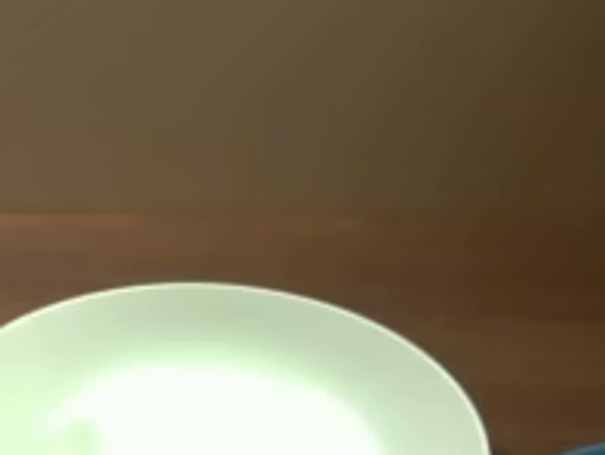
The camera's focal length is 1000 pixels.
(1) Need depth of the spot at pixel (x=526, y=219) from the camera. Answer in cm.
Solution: 64.3 cm
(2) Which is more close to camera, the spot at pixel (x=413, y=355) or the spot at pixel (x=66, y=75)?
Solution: the spot at pixel (x=413, y=355)
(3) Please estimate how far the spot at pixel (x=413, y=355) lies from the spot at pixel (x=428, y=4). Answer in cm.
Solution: 25.2 cm
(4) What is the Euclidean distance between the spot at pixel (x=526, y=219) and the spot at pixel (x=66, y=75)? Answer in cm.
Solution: 29.3 cm
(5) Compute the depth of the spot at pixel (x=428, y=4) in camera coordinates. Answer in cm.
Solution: 59.0 cm
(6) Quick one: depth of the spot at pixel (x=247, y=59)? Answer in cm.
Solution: 59.1 cm
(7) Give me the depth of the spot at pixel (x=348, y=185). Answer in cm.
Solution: 63.3 cm
